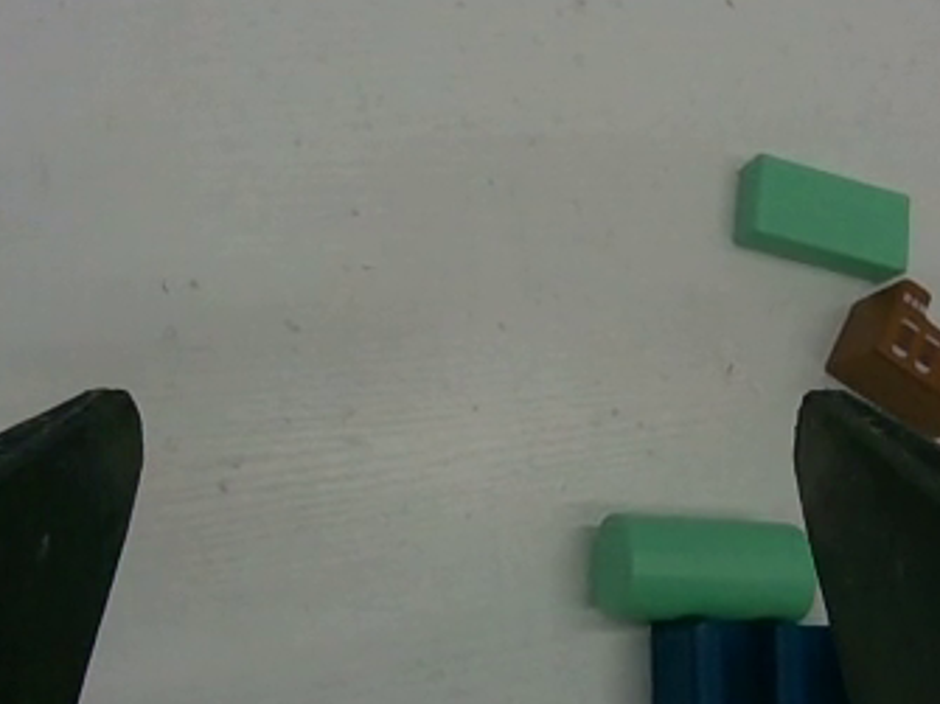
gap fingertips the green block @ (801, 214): 24cm
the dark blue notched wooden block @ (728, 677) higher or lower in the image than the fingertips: lower
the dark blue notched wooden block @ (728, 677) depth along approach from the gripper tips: 4cm
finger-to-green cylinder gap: 17cm
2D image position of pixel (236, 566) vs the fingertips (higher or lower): lower
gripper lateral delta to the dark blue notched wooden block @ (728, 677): right: 7cm
